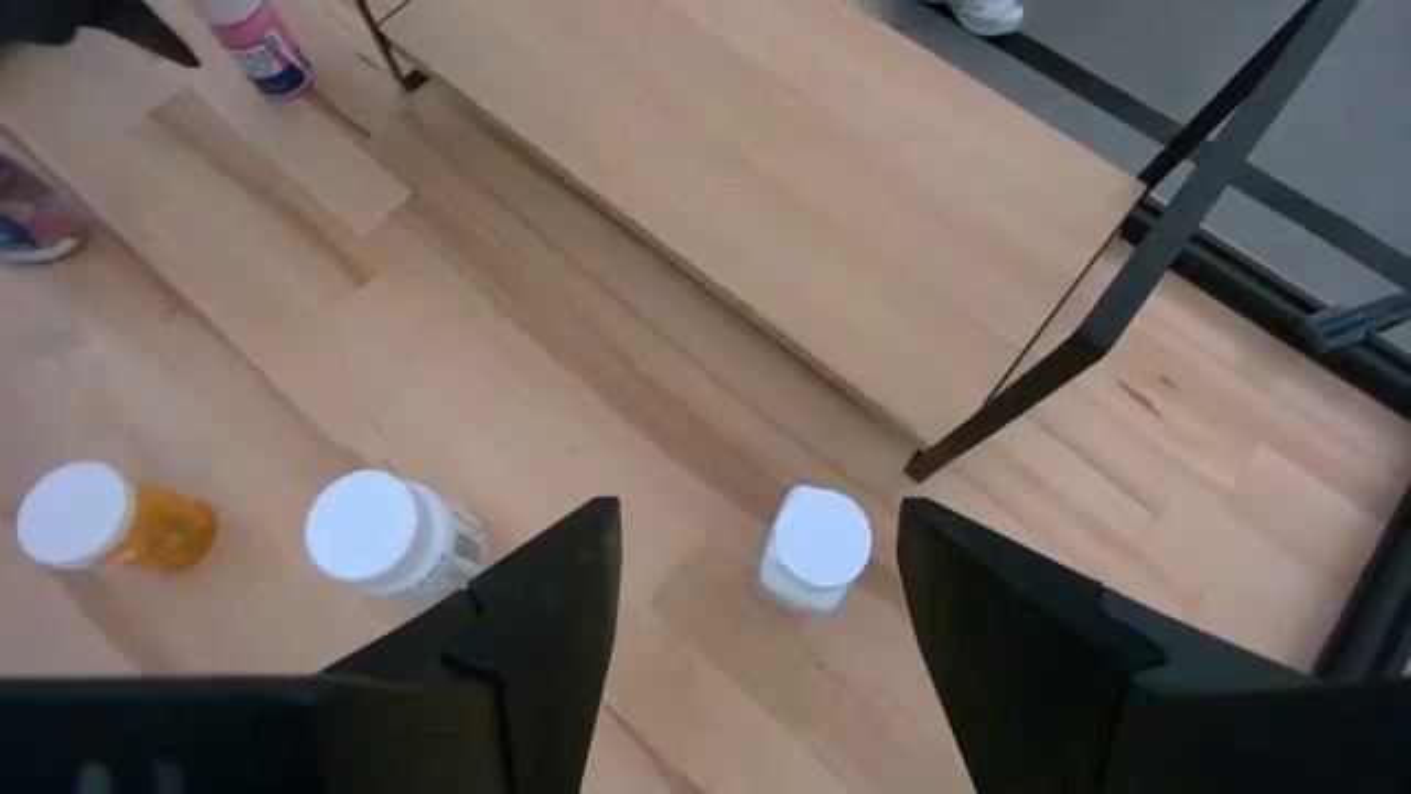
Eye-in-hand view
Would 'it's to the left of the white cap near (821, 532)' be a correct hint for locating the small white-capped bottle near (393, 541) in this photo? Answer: yes
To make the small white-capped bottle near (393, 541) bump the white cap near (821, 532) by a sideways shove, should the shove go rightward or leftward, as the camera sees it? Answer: rightward
